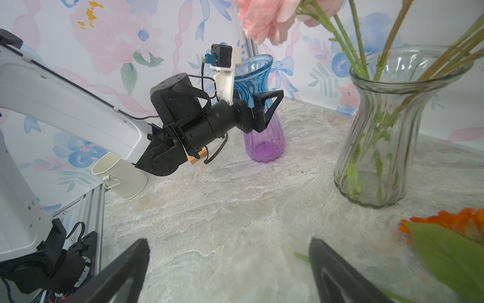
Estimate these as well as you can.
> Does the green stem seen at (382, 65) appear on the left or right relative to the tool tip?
right
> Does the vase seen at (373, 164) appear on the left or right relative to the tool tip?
right
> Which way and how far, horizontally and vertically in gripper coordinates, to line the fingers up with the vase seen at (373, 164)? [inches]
8.8 in right and 1.9 in down
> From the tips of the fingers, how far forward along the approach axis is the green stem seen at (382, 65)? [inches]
6.9 in
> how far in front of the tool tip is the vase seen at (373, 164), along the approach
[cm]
16.8 cm
